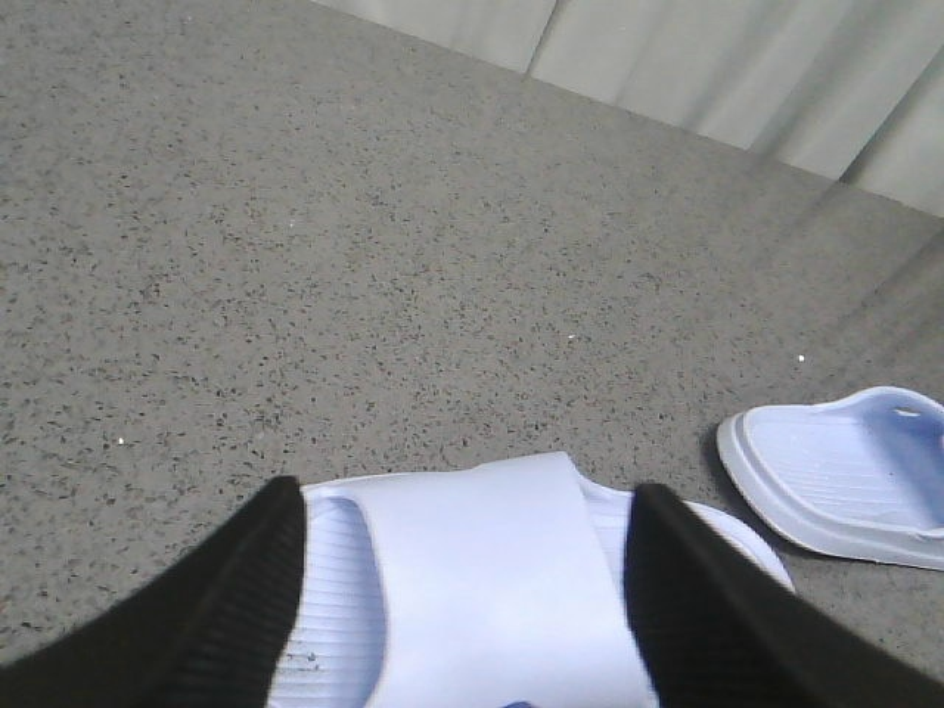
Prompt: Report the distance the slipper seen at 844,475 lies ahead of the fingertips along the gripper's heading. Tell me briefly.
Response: 9.6 inches forward.

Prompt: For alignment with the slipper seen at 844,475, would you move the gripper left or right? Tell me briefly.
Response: Should be right.

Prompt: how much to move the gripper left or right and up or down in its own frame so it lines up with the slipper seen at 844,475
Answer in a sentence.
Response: Go 8.1 inches right and 5.7 inches down.

